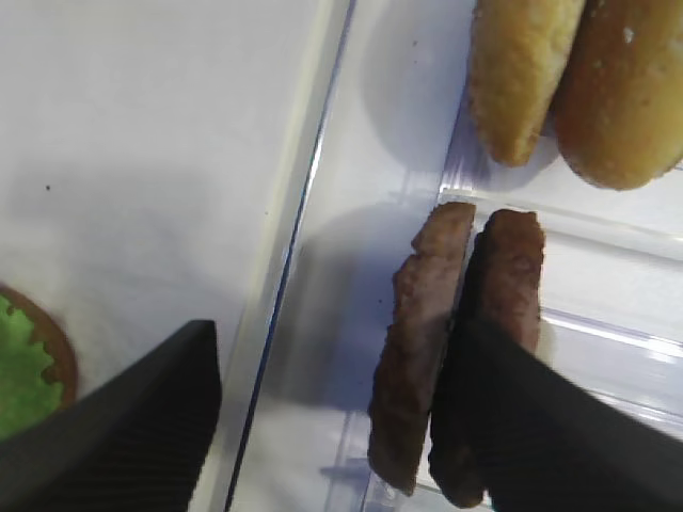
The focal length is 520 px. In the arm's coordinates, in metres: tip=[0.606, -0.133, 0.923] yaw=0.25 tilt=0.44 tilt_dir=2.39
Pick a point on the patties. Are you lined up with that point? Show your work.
Patties: at (454, 346)
Going straight down, the gripper lands at: (401, 293)
Error right in the picture ≈ 0.025 m
Error up in the picture ≈ -0.002 m
Picture right, in the arm's axes = (cos(yaw), sin(yaw)) = (cos(0.25), sin(0.25)) = (0.969, 0.247)
Picture up, in the arm's axes = (-sin(yaw), cos(yaw)) = (-0.247, 0.969)
Move = error right * picture right + error up * picture up = 0.025 * (0.969, 0.247) + (-0.002) * (-0.247, 0.969) = (0.025, 0.004) m
Goal = tip + move = (0.606, -0.133) + (0.025, 0.004) = (0.631, -0.129) m
Distance to move = sqrt(0.025^2 + 0.004^2) = 0.025 m
Lined up (within 0.02 m)? 0.025 >= 0.02, so no
